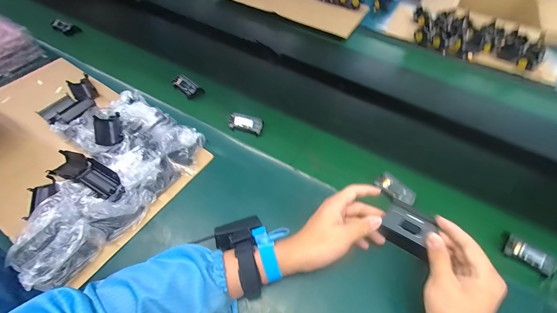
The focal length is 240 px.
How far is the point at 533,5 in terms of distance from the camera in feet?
3.488

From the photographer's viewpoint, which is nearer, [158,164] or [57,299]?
[57,299]

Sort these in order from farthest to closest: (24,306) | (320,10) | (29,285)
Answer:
(320,10), (29,285), (24,306)

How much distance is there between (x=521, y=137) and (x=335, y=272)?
84.6 cm

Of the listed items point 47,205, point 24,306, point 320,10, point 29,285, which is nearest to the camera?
point 24,306

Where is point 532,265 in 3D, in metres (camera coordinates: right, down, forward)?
(0.404, 0.174, 0.388)

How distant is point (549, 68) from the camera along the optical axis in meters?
0.742

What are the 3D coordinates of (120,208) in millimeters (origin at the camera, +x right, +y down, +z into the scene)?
(-240, 79, 370)

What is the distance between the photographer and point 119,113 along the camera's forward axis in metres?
0.493

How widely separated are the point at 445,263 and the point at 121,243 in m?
0.467

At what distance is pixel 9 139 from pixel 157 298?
477mm

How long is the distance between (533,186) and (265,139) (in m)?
0.923

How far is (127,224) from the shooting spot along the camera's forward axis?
0.392m

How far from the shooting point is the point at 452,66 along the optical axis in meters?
0.779

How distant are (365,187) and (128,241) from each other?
0.387 metres

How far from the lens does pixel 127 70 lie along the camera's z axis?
3.751 ft

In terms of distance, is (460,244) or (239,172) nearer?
(460,244)

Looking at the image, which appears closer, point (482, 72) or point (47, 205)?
point (47, 205)

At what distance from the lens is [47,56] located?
0.633m

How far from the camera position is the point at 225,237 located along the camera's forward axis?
0.360 meters

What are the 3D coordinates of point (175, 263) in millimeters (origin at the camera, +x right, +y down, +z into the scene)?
(-134, 139, 318)

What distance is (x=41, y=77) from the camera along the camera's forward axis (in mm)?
599

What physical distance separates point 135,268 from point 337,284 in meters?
0.277
